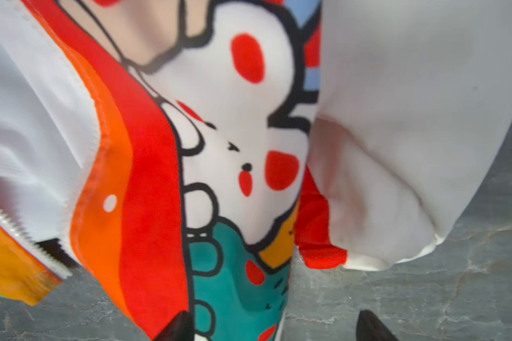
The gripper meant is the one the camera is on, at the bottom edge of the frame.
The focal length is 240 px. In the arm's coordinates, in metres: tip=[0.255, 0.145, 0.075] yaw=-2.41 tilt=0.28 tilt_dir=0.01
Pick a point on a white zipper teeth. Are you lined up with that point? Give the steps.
White zipper teeth: pixel (21, 238)
Where the gripper would land: (292, 243)
Gap right in the picture ~ -0.197 m
Gap up in the picture ~ -0.006 m, ignoring height (the point only appears above the landing spot because of the viewpoint)
Picture right, in the arm's axes = (cos(yaw), sin(yaw)) = (cos(-2.41), sin(-2.41)) = (-0.744, -0.668)
Picture up, in the arm's axes = (-sin(yaw), cos(yaw)) = (0.668, -0.744)
Move = gap right * picture right + gap up * picture up = -0.197 * (-0.744, -0.668) + (-0.006) * (0.668, -0.744) = (0.143, 0.136) m
New position = tip + move = (0.255, 0.145) + (0.143, 0.136) = (0.398, 0.281) m
Length of the move = sqrt(0.143**2 + 0.136**2) = 0.197 m
Lined up (within 0.02 m)? 0.197 >= 0.02, so no
